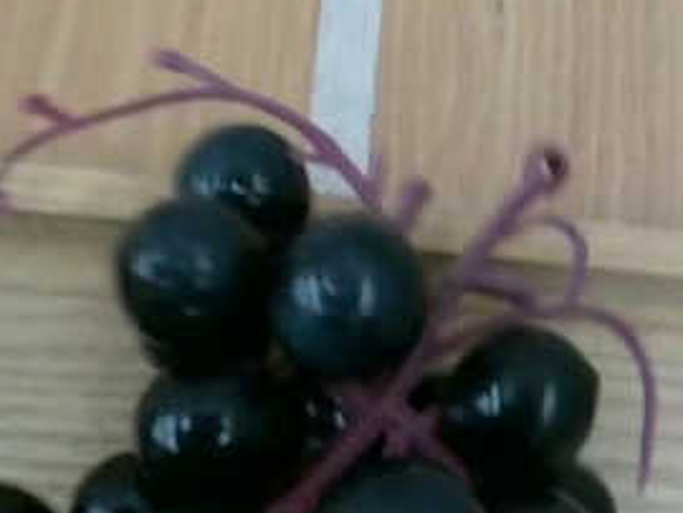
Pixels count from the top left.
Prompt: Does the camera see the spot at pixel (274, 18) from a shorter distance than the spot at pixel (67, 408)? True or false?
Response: False

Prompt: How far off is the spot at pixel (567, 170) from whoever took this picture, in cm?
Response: Roughly 18.7 cm

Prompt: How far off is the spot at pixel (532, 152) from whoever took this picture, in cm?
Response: Roughly 18.9 cm

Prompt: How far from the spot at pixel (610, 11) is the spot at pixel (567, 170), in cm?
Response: Roughly 3.6 cm

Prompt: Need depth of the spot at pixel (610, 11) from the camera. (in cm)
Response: Roughly 20.0 cm

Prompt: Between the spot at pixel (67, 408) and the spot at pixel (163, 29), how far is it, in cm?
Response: Roughly 7.9 cm

